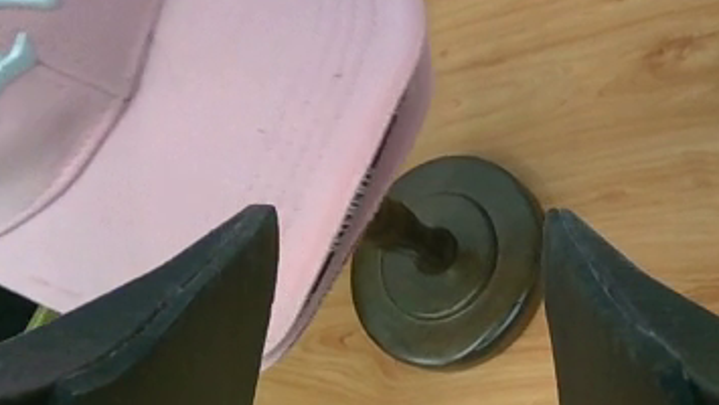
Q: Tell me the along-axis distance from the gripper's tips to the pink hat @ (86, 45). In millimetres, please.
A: 76 mm
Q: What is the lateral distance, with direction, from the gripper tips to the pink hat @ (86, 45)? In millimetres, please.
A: Left by 92 mm
